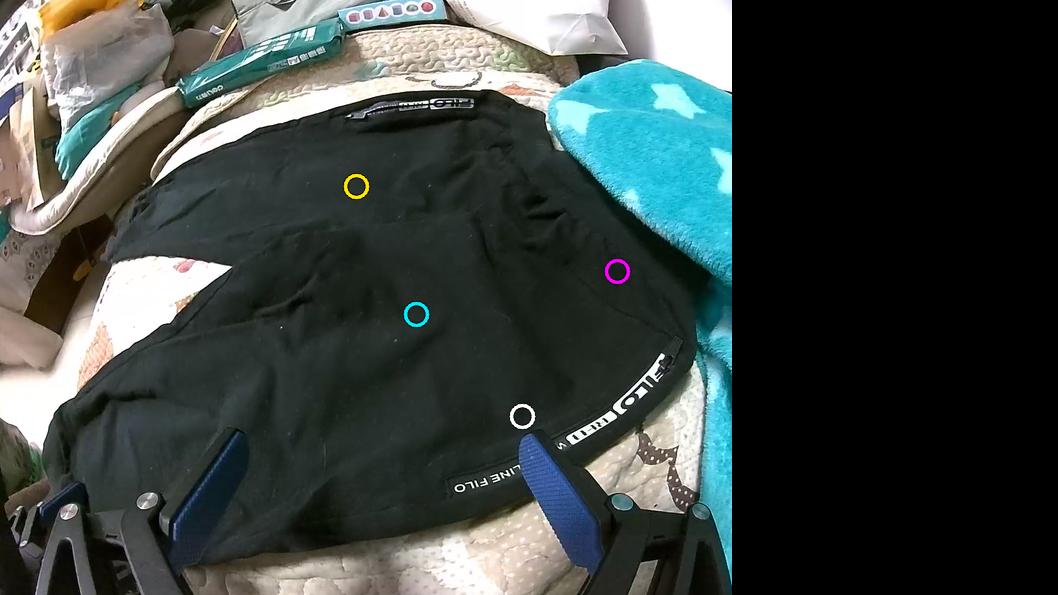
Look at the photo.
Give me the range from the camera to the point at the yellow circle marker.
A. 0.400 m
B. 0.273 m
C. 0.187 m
B.

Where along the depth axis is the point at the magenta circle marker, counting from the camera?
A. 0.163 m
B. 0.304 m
A.

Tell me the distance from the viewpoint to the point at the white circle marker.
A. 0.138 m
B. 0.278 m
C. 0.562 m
A.

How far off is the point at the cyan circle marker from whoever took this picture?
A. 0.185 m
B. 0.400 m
A.

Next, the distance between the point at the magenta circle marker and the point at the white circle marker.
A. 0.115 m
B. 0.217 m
A.

